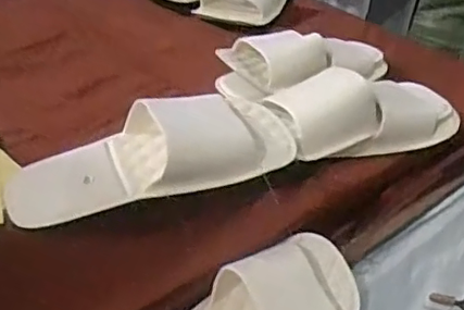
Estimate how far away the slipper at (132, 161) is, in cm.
59.1
